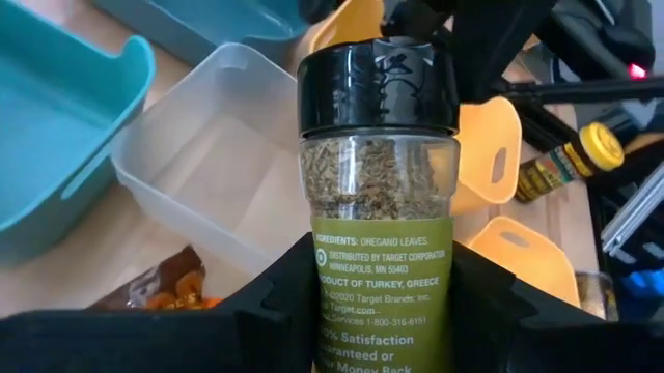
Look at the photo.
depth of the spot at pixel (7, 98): 21.7 centimetres.
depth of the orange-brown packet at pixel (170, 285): 18.0 centimetres.
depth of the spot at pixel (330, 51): 7.8 centimetres.
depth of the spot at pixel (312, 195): 8.3 centimetres.
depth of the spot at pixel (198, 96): 23.5 centimetres.
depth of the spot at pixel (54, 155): 21.4 centimetres.
